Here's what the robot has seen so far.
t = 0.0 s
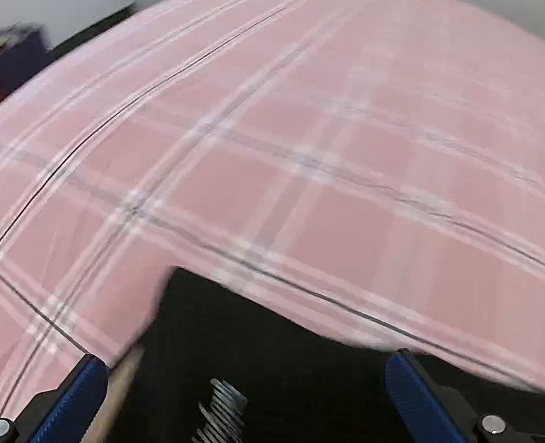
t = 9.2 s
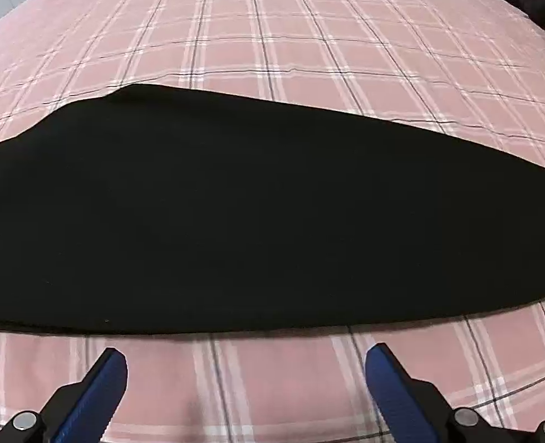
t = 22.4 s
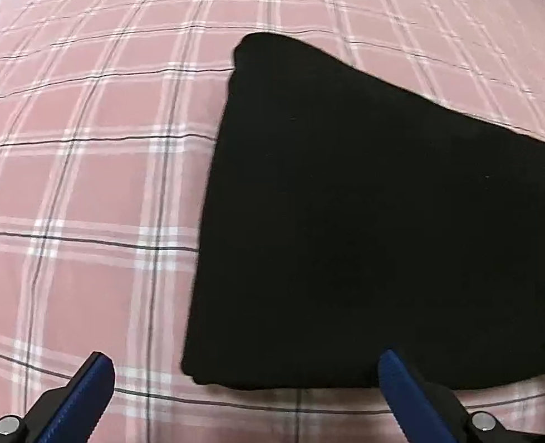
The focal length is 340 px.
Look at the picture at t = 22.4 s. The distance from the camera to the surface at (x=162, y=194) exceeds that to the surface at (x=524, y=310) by 2.0 inches.
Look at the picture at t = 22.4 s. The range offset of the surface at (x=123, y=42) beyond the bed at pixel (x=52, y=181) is 3.1 inches.
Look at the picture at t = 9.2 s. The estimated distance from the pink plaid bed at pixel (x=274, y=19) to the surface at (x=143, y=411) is 19.9 inches.
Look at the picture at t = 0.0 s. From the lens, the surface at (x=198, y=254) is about 7.4 inches away.
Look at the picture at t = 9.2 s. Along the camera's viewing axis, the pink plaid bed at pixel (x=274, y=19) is 17.8 inches out.
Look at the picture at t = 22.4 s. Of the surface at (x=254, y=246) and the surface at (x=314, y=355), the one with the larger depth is the surface at (x=254, y=246).
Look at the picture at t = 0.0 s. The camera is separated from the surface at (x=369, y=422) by 5.1 inches.
